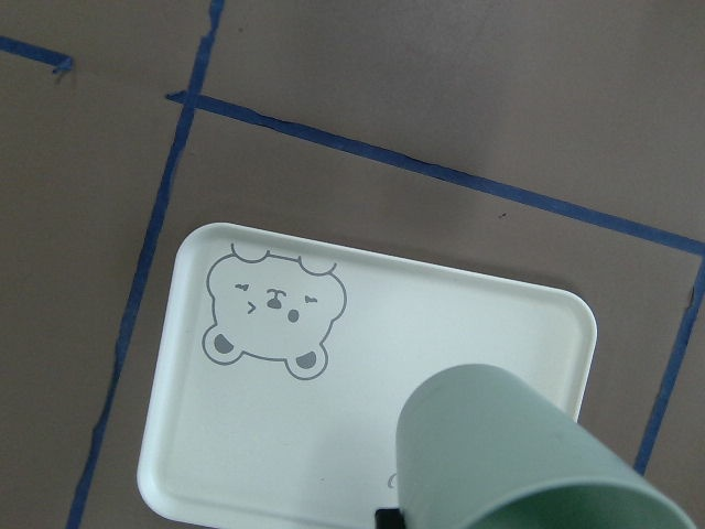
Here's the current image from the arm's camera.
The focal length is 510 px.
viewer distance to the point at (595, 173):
37.7 centimetres
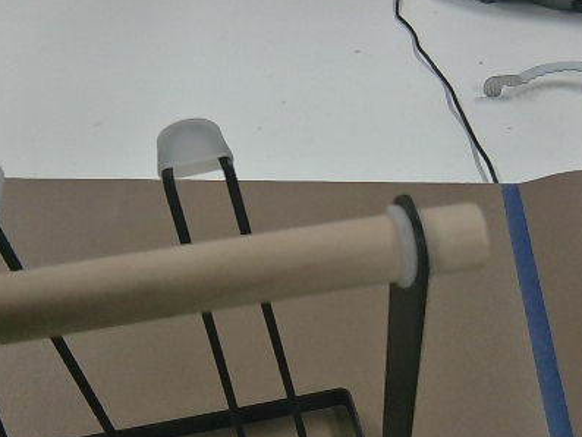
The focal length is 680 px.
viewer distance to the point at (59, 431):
30.2 centimetres
